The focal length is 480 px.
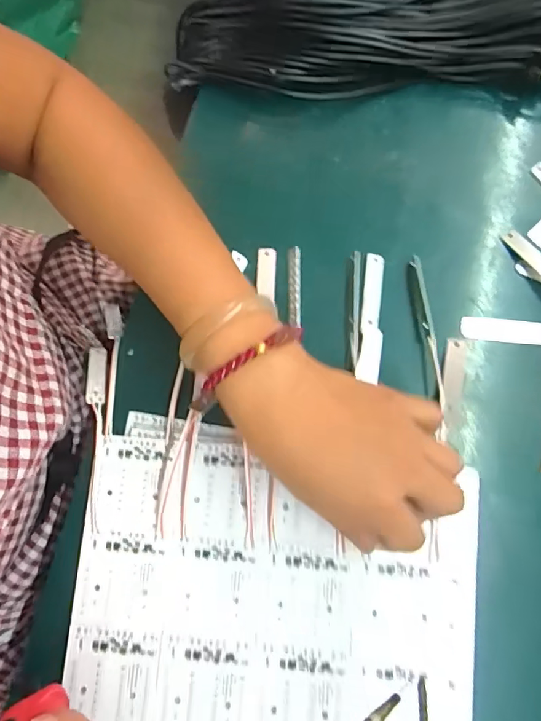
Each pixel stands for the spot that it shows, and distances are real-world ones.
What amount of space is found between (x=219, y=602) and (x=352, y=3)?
43.3cm

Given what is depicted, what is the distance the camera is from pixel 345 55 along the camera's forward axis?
0.35 m

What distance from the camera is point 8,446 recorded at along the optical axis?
243 mm

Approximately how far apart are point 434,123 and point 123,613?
408 millimetres

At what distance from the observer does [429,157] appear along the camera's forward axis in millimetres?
363

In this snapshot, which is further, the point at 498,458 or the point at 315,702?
the point at 498,458

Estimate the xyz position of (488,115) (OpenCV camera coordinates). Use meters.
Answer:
(0.167, -0.188, 0.365)

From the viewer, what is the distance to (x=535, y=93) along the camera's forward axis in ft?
1.20

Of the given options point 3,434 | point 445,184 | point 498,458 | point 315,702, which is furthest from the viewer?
point 445,184

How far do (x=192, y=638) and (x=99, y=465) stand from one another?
121 millimetres

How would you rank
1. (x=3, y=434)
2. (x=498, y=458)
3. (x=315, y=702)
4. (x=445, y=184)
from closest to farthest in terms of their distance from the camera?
(x=3, y=434) → (x=315, y=702) → (x=498, y=458) → (x=445, y=184)

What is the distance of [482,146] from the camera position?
0.36 meters

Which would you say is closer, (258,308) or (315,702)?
(258,308)

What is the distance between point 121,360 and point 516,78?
0.36 metres

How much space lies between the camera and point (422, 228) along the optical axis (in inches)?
13.98

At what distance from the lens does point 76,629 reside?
11.83 inches

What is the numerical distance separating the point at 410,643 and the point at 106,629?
18.4 centimetres

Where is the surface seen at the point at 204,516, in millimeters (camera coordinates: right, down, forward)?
(-42, 99, 311)

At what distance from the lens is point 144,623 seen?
0.990ft

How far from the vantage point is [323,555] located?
1.000 feet

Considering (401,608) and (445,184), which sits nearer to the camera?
(401,608)

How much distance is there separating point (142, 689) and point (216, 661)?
0.05m

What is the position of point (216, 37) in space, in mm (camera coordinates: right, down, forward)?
(-43, -256, 372)
